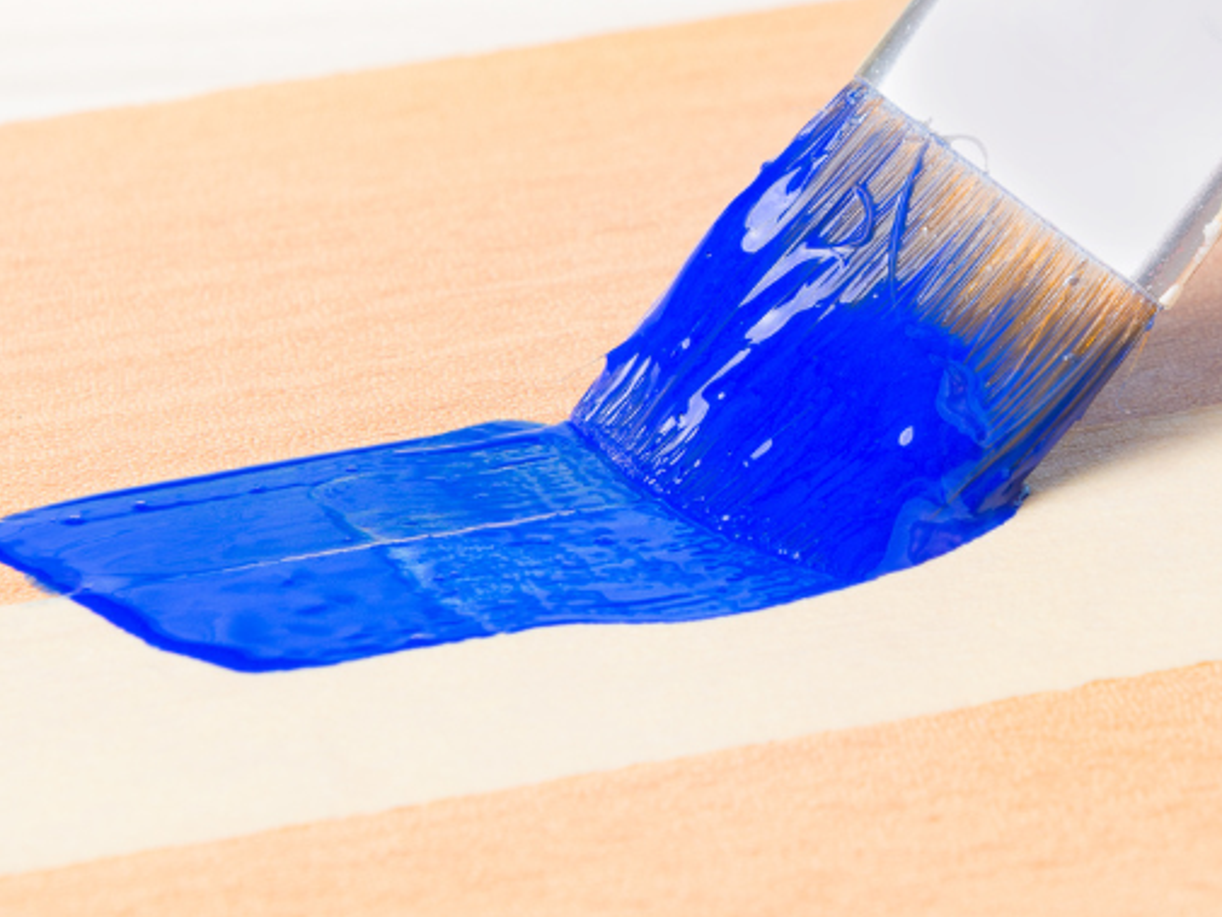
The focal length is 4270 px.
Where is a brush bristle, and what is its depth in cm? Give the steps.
Pixel: (862, 349)
Edges: (611, 460), (1087, 257)
Apparent size = √((1087 - 611)² + (460 - 257)²) = 517 px
True size ≈ 3.0 cm
Depth = focal length · true size / apparent size = 4270 · 3.0 / 517 = 24.8 cm
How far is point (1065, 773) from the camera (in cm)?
22.9
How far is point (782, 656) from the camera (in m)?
0.239
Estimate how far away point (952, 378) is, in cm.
25.0
